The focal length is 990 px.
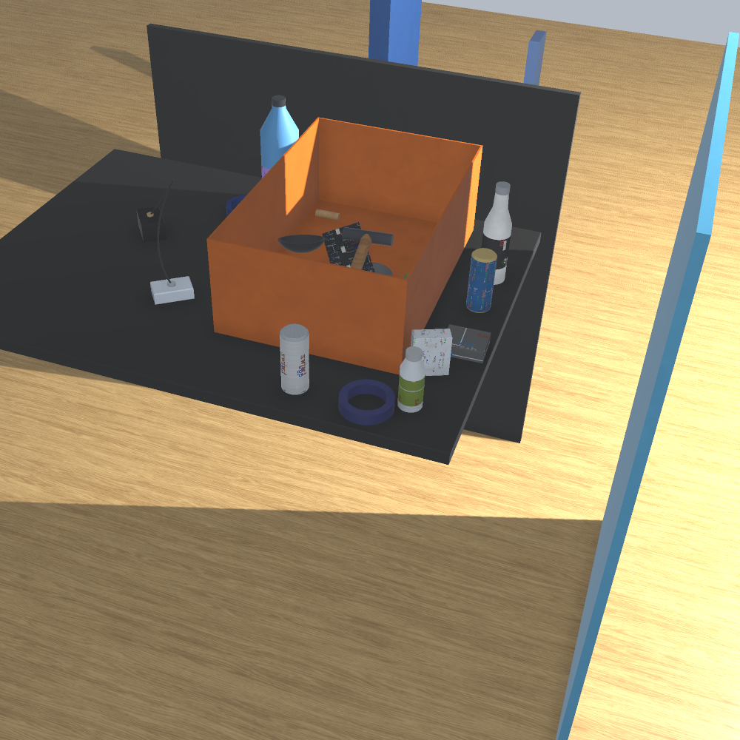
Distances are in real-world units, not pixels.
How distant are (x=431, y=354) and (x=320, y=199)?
731mm

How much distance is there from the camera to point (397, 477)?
2986 millimetres

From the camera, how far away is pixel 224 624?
2.54 metres

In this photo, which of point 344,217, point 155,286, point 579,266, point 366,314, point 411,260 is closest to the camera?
point 366,314

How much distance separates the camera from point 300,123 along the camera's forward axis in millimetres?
2711

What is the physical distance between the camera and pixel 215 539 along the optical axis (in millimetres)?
2770

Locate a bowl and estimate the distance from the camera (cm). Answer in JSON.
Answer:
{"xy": [301, 243], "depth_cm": 221.5}

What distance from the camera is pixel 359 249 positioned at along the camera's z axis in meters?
2.12

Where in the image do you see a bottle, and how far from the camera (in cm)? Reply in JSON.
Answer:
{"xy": [411, 381], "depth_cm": 179.5}

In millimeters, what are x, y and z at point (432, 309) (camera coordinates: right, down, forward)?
(133, -128, 2097)

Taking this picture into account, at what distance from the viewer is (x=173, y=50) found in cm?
270.9

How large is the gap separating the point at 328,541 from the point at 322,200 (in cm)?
95.8

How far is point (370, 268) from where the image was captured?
2.09m

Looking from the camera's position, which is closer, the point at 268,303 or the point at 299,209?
the point at 268,303

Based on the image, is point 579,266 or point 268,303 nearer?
point 268,303

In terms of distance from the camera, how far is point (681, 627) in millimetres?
2584

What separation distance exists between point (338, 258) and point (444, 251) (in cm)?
23.3

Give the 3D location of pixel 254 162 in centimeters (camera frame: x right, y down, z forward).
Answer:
(-33.3, -59.7, 283.5)

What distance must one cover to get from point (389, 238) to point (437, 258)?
0.514 ft
